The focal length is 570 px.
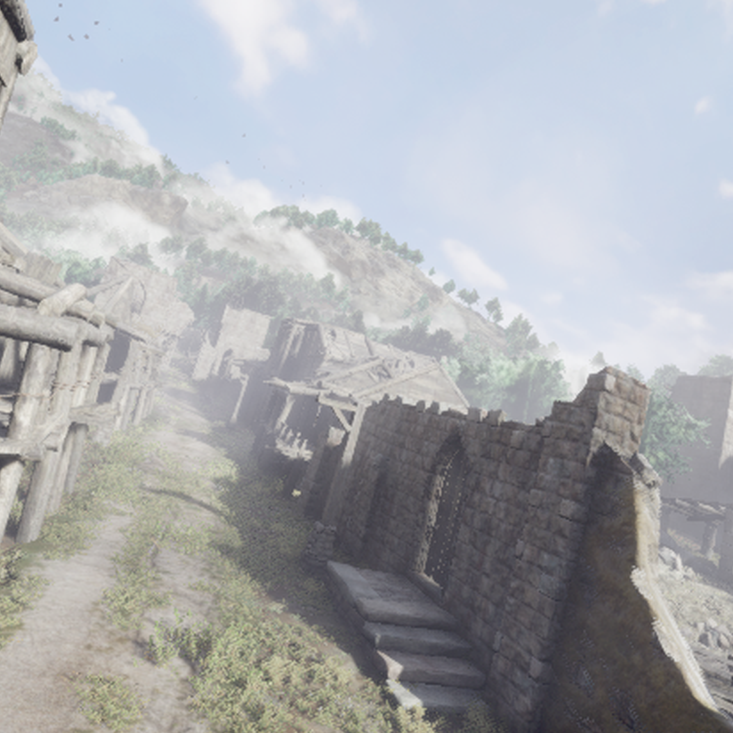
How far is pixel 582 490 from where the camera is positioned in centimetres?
1092

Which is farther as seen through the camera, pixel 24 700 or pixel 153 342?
pixel 153 342

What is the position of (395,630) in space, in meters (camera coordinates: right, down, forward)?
(0.68, 5.51, 12.68)

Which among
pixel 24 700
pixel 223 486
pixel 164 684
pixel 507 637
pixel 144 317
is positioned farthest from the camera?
pixel 144 317

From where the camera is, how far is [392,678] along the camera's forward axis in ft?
37.5

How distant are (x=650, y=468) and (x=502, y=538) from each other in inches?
156

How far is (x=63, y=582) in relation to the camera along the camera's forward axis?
11.5 metres

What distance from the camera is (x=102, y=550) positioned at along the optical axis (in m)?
13.5

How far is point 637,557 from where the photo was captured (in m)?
9.80

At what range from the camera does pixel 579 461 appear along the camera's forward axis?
36.4ft

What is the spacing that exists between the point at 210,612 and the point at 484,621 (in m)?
5.74

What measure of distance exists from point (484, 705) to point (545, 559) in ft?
9.61

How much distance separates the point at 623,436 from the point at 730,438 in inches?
1180

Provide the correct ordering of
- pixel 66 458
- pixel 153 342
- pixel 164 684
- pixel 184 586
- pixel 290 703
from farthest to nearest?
pixel 153 342 → pixel 66 458 → pixel 184 586 → pixel 290 703 → pixel 164 684

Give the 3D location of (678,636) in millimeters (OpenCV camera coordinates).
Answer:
(4964, 4200, 9208)

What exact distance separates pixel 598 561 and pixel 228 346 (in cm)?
7330

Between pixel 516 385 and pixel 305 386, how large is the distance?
55.4 ft

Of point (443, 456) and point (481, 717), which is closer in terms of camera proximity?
point (481, 717)

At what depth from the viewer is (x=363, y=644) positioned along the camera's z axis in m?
12.7

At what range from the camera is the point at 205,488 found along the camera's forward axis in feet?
73.5

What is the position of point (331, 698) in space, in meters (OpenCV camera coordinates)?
(-0.53, 5.50, 10.25)

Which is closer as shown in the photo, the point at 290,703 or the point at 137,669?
the point at 137,669

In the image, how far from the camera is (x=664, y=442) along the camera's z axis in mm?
31395
